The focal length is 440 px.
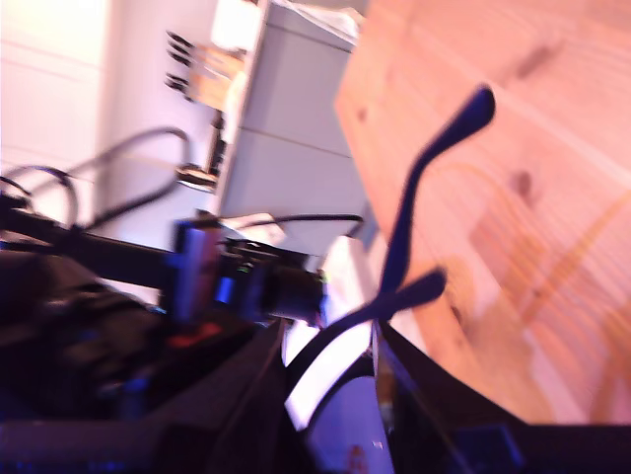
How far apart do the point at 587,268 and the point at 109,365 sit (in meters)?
0.216

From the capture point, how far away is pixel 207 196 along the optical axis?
2.637 m

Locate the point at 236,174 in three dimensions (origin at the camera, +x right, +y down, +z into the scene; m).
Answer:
(-0.430, -0.325, 2.225)

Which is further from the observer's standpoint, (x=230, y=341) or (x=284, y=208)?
(x=284, y=208)

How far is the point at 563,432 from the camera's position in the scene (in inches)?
2.20

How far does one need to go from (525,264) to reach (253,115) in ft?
6.512

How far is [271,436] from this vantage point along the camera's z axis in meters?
0.112

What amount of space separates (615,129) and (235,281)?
1.244 ft

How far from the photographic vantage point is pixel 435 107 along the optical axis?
0.418 metres

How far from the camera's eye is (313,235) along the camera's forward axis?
2.414 metres

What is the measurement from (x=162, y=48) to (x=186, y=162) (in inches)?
24.28

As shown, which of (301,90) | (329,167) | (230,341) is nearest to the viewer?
(230,341)

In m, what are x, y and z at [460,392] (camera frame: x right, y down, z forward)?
(0.027, 0.030, 0.089)

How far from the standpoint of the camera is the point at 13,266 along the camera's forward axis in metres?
0.200

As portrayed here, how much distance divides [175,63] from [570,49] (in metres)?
2.466

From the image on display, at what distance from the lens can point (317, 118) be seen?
2130 mm

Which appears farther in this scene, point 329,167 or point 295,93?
point 329,167

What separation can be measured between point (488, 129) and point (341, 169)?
196.2 cm

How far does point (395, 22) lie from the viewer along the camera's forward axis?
59.3 cm

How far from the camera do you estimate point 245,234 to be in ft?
7.490

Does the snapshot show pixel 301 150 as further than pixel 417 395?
Yes

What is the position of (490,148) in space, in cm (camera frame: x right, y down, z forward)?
(11.9, -6.4, 31.6)

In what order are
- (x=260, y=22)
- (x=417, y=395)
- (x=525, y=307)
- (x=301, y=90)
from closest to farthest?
1. (x=417, y=395)
2. (x=525, y=307)
3. (x=260, y=22)
4. (x=301, y=90)
